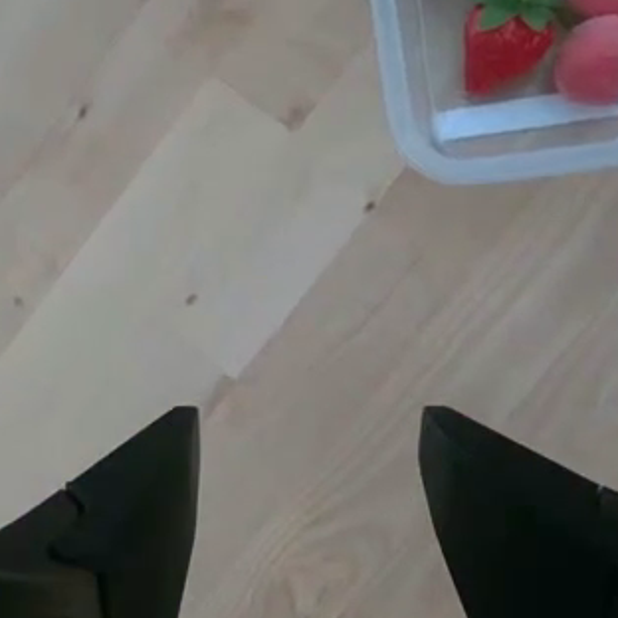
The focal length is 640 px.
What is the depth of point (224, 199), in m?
0.28
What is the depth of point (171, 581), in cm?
8.4
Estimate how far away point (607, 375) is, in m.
0.24
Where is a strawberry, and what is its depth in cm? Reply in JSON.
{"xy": [510, 34], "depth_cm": 22.9}
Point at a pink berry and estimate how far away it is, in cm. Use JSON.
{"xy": [605, 44], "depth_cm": 22.5}
